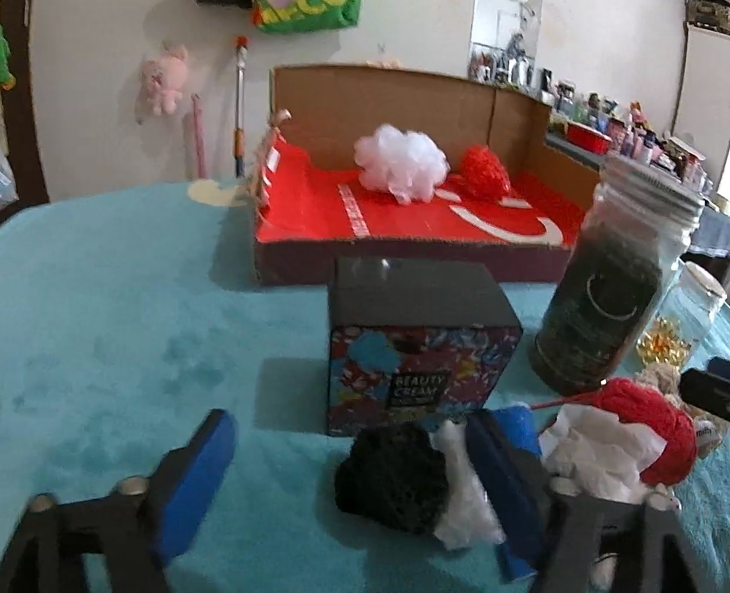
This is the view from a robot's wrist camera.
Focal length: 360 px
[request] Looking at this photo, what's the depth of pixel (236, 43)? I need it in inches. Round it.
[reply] 38
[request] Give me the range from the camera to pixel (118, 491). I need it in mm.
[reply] 59
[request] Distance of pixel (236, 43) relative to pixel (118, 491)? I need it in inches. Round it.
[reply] 53
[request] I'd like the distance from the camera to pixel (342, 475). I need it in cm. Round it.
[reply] 12
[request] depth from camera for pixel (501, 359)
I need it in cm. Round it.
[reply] 13
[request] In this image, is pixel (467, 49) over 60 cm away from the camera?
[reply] yep
